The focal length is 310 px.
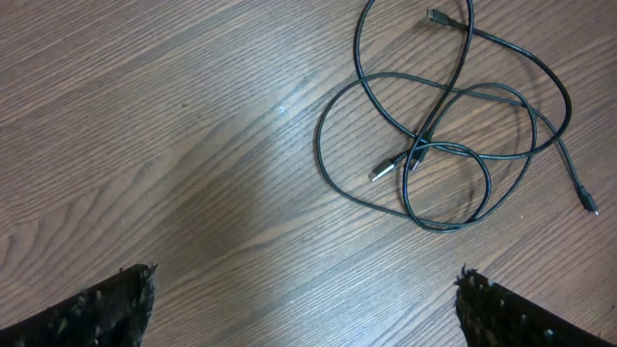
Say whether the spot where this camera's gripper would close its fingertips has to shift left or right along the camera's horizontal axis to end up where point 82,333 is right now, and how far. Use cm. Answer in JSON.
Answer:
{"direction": "left", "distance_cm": 4.8}

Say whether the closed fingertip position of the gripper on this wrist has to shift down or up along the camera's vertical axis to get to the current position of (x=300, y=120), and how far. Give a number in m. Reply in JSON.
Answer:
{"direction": "up", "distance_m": 0.089}

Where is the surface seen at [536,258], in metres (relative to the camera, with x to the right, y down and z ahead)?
(0.278, 0.104, 0.379)

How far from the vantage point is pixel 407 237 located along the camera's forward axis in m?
0.353

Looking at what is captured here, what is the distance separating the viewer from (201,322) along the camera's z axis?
33.0cm

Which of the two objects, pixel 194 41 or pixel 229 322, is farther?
pixel 229 322

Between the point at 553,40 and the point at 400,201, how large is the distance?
0.259 meters

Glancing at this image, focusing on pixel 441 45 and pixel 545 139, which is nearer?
pixel 441 45

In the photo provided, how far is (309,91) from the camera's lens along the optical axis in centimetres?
32.5

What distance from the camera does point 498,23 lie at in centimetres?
34.7

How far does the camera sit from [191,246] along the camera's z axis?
1.055ft

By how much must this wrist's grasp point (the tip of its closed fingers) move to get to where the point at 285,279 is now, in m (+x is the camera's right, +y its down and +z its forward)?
(-0.025, 0.079, 0.243)

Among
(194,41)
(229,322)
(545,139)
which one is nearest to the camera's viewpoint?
(194,41)

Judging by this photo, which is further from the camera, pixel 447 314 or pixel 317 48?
pixel 447 314

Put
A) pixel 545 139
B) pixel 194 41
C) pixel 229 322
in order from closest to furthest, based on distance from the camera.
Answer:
pixel 194 41 < pixel 229 322 < pixel 545 139

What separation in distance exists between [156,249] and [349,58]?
0.917 ft

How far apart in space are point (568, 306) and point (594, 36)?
0.331 meters

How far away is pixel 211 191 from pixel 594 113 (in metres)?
0.454

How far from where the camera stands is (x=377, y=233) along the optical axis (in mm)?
348

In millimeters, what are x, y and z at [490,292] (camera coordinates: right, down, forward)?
(47, 30, 80)

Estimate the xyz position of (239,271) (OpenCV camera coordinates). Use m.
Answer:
(-0.074, 0.103, 0.331)

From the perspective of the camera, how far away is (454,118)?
34.9cm

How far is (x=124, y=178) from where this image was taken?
0.307 m

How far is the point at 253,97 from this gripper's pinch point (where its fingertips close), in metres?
0.255

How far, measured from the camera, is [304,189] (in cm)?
33.3

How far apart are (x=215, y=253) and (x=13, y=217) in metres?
0.191

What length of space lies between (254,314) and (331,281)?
0.296ft
